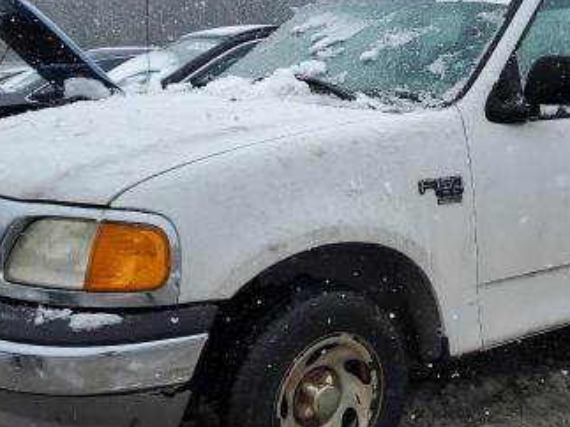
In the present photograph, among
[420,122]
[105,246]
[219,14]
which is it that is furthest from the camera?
[219,14]

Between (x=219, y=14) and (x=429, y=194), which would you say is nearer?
(x=429, y=194)

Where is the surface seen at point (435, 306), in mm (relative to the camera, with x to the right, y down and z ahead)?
(535, 330, 3332)

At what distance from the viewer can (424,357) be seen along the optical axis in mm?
3437

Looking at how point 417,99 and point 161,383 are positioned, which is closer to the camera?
point 161,383

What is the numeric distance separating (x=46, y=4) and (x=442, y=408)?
161ft

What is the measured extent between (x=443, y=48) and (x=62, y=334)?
1849 millimetres

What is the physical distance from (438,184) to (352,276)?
440 millimetres

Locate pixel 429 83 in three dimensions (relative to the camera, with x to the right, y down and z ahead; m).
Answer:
(0.55, -0.49, 3.55)

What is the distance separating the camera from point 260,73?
417 centimetres

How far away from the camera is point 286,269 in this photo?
3072mm

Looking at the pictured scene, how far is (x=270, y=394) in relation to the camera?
2.97m

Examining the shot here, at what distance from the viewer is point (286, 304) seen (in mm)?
3032

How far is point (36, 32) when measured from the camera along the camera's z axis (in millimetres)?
5880

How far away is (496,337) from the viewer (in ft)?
11.5

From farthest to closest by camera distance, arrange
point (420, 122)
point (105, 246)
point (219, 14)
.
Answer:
1. point (219, 14)
2. point (420, 122)
3. point (105, 246)

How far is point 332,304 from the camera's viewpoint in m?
3.06

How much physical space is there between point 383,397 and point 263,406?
52cm

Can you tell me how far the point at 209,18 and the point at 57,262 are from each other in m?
47.9

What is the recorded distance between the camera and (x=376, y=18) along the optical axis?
404 cm

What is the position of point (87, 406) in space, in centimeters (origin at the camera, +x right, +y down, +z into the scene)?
(-56, 56, 276)

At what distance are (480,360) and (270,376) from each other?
200 centimetres
